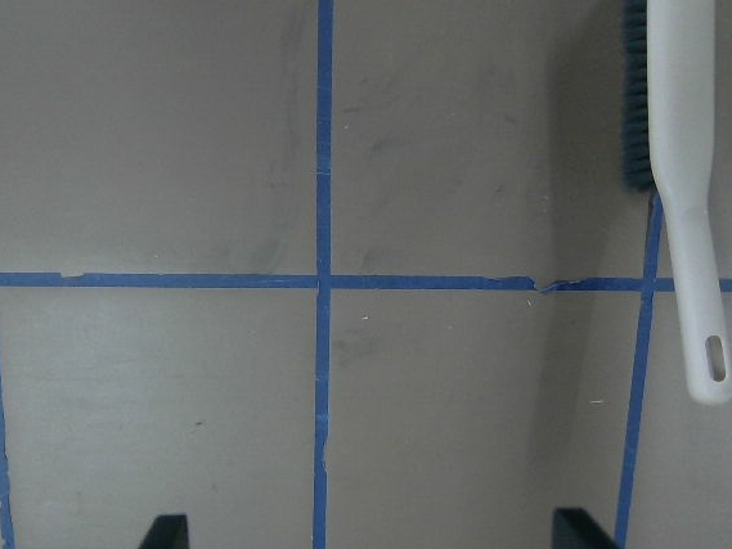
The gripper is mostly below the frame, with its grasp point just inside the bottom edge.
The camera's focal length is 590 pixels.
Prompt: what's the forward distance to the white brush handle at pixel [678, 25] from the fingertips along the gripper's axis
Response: Roughly 8.5in

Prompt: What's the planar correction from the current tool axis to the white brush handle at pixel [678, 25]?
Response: Right by 7.9in and up by 8.3in

